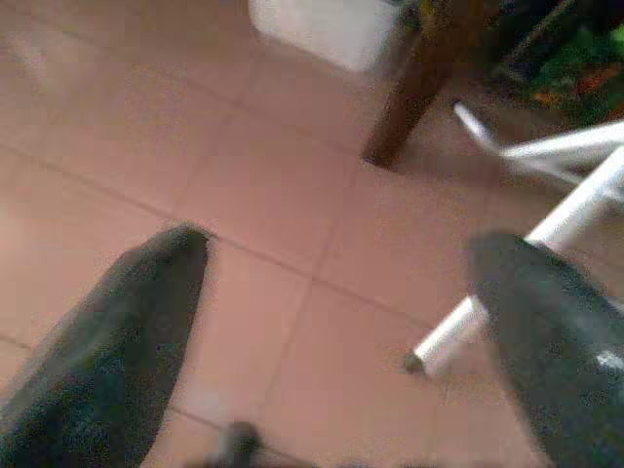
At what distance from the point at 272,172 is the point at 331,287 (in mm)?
271

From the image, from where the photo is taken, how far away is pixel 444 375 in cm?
71.2

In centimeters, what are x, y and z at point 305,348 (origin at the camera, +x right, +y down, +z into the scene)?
(-1.3, 22.1, 71.2)

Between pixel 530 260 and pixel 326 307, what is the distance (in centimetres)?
68.6

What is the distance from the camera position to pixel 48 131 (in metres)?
0.83

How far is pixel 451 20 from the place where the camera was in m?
0.49

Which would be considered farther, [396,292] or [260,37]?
[260,37]

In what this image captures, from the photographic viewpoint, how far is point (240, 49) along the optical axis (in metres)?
0.94

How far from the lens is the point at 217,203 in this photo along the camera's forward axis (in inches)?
31.42

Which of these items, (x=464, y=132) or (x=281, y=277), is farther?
(x=464, y=132)

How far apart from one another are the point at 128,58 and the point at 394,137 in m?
0.63

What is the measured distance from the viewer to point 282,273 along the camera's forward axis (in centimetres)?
76.2

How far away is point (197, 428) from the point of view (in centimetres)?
63.2

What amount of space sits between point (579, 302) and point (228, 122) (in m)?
0.86

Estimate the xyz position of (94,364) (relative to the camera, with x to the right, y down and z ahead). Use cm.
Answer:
(-3.2, 2.0, 5.7)

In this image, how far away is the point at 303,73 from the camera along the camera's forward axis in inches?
36.92

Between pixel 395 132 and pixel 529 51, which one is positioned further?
pixel 529 51

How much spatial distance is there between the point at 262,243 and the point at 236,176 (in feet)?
0.51

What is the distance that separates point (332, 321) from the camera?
73.8 centimetres

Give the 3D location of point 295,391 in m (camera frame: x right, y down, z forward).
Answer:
(-0.029, 0.286, 0.678)

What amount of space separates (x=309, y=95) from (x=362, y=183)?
25.2 cm
